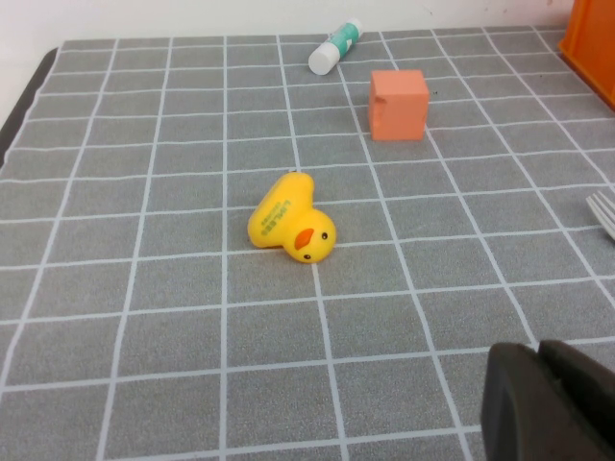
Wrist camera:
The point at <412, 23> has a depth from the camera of 57.1 centimeters.
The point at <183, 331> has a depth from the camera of 28.5 centimeters.
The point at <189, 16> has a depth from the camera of 55.2 centimeters.
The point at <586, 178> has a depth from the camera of 38.2 centimeters.
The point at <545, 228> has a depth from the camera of 34.4 centimeters.
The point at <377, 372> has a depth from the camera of 26.7 centimeters.
